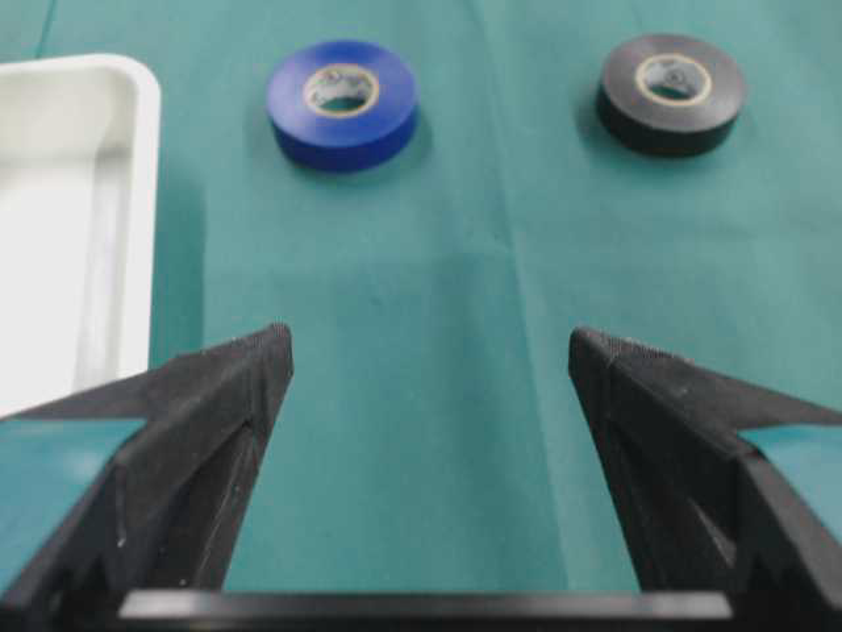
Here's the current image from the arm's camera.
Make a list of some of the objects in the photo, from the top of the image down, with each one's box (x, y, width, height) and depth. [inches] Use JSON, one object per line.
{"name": "black tape roll", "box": [597, 34, 149, 121], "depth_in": 16.5}
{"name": "blue tape roll", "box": [267, 41, 149, 130], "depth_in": 16.9}
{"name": "white plastic tray", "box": [0, 54, 161, 362], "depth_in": 16.4}

